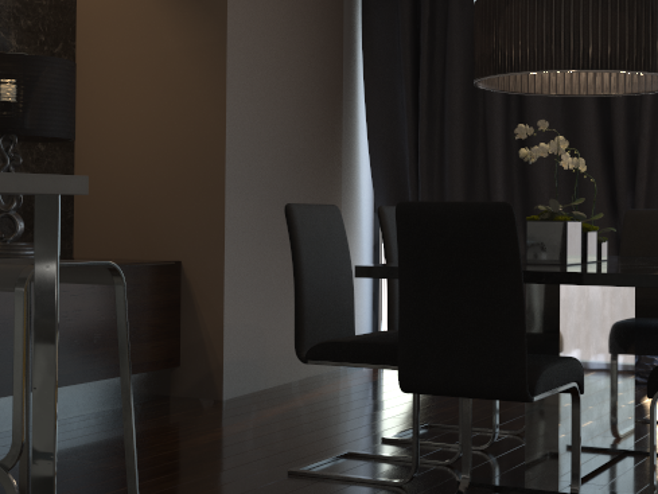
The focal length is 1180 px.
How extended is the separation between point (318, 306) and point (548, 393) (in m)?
1.15

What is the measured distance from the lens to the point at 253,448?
4762 mm

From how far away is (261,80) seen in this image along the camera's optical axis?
247 inches

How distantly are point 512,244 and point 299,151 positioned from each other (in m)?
3.52

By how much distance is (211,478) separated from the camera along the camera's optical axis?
424 cm

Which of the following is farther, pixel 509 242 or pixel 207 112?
pixel 207 112

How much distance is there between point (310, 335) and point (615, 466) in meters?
1.23

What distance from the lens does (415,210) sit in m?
3.38

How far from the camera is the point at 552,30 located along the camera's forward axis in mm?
3905

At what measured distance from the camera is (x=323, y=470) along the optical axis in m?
4.34

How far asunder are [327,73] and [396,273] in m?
3.39

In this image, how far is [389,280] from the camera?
16.0 ft

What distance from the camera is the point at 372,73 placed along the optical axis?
7.39 metres

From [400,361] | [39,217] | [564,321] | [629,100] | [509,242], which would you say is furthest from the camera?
[629,100]

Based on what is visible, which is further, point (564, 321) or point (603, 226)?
point (603, 226)

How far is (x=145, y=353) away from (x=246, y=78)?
1.47m

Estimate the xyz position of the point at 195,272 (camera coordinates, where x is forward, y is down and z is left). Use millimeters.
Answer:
(6080, 126, 661)

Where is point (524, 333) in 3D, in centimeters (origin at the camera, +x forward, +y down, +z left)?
(329, 24, -55)

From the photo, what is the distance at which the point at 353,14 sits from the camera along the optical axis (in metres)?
7.28

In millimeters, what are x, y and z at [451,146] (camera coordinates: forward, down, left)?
(7026, -603, -732)

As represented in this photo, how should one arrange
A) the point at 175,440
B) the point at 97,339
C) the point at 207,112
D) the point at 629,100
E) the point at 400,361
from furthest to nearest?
the point at 629,100 → the point at 207,112 → the point at 97,339 → the point at 175,440 → the point at 400,361

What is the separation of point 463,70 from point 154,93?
192 cm
